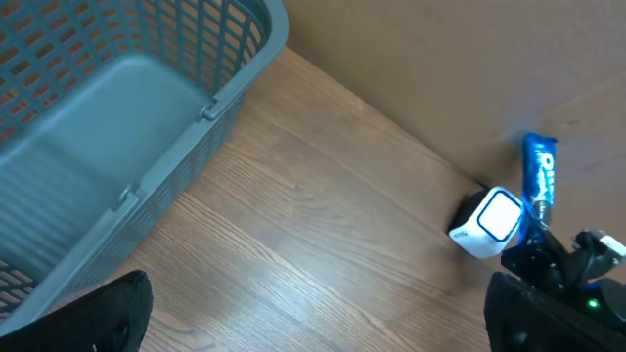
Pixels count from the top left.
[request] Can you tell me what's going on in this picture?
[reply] A grey-blue plastic basket sits on a wood-grain surface, with a white and black object, a shiny blue item and some dark things over to the right.
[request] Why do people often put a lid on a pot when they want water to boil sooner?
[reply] The lid traps heat and steam, so the water warms up faster.
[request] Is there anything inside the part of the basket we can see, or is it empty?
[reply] The visible part of the basket is empty.
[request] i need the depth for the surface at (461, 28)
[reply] 48.3 cm
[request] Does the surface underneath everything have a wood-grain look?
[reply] Yes, it has a brown wood-grain pattern.
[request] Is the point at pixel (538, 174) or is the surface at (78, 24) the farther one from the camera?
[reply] the point at pixel (538, 174)
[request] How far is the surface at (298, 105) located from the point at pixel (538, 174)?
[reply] 44.6 cm
